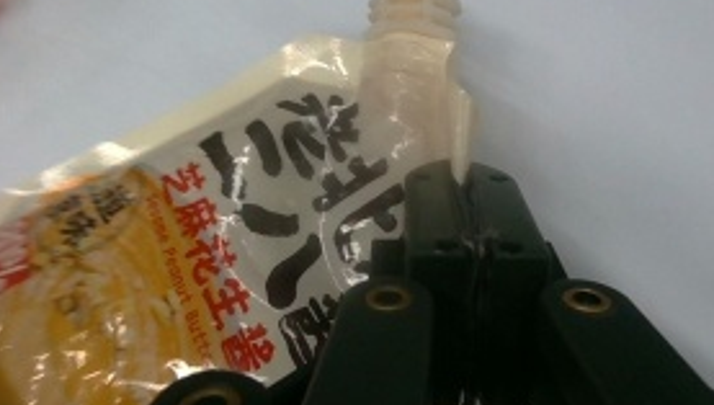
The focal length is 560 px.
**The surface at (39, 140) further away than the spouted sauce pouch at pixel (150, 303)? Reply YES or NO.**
YES

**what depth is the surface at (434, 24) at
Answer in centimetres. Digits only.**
13.0

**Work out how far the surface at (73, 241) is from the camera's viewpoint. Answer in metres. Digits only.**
0.123

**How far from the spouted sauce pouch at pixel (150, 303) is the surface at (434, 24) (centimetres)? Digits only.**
8.7

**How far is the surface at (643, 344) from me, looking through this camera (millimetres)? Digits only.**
63

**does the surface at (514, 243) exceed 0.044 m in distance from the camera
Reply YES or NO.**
YES

